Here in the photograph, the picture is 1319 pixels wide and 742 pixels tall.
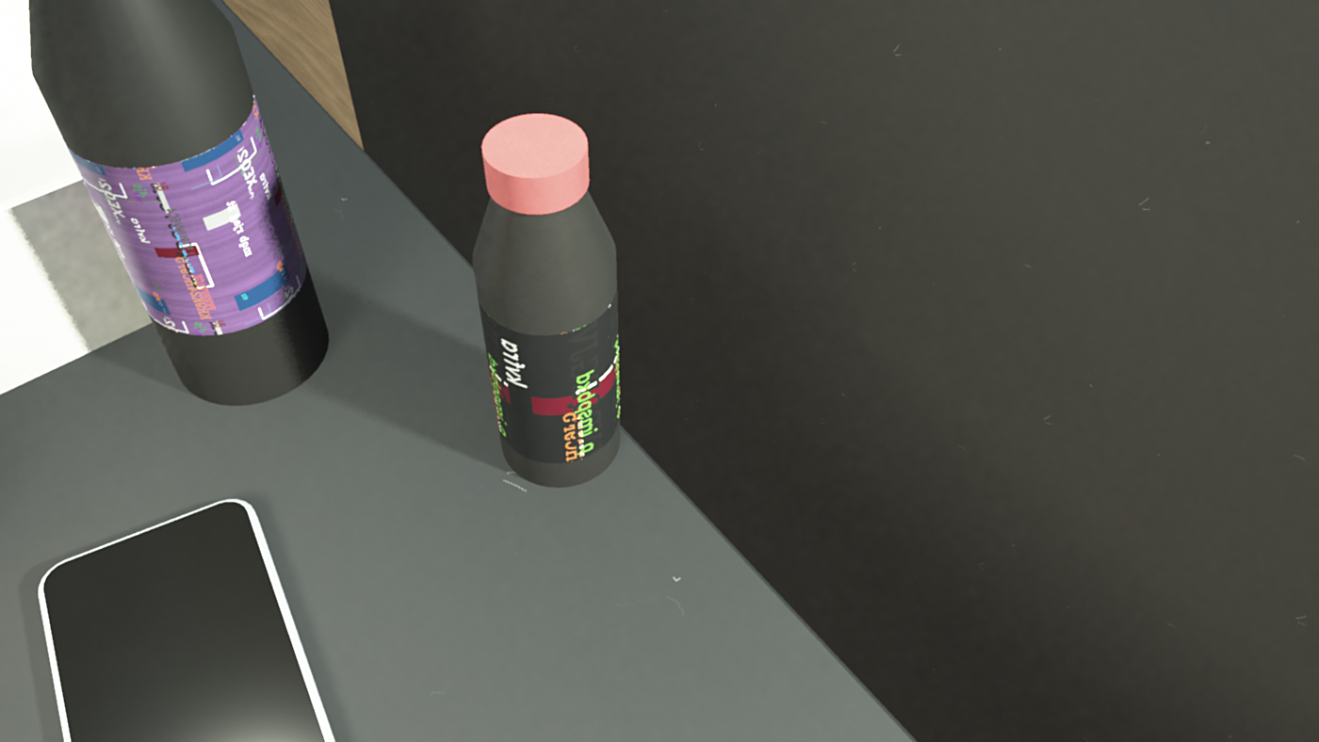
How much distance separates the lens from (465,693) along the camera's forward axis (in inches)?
13.50

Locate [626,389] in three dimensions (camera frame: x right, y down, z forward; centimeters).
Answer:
(-3.5, 1.9, 112.6)

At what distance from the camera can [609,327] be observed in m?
0.35

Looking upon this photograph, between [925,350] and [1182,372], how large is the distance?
181 mm

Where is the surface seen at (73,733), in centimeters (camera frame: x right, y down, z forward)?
(-17.6, 10.9, 32.4)

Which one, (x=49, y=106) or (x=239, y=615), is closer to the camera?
(x=49, y=106)

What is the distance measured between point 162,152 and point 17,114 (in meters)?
0.27

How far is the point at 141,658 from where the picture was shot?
34.0 centimetres

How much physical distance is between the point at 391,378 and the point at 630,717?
0.17 metres

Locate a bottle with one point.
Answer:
(548,303)

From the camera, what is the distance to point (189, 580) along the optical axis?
35.9cm

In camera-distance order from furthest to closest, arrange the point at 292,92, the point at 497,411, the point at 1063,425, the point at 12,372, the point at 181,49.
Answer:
the point at 1063,425
the point at 292,92
the point at 12,372
the point at 497,411
the point at 181,49

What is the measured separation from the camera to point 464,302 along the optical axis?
45.9cm

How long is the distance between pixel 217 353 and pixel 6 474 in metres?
0.09

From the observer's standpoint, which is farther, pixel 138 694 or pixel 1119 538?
pixel 1119 538

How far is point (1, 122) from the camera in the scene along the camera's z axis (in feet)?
1.75

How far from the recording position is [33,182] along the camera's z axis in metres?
0.50

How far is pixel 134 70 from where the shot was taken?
31.3 centimetres
